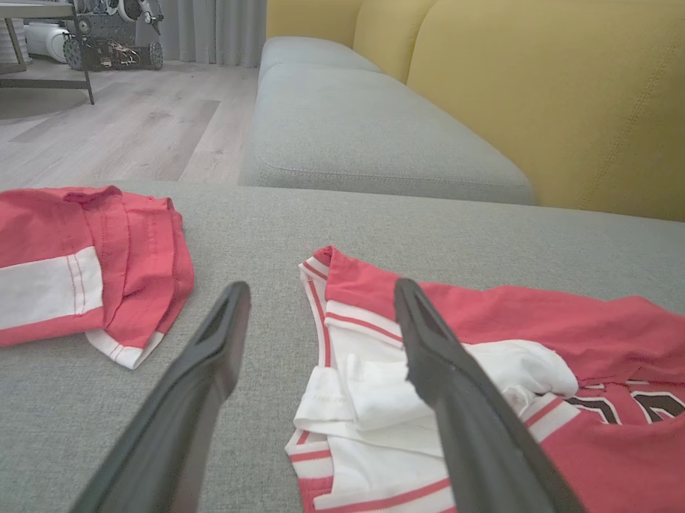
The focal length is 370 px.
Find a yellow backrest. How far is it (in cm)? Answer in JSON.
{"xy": [617, 84], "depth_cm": 58.6}
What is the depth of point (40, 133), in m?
1.51
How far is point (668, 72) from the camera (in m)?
0.53
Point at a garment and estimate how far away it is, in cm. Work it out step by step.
Location: (65, 263)
Edge pixels: (23, 342), (43, 189)
Apparent size = √((43 - 23)² + (342 - 189)²) = 154 px
True size ≈ 9.9 cm
Distance from the camera = focal length · true size / apparent size = 370 · 9.9 / 154 = 23.8 cm
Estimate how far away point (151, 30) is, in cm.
285.8
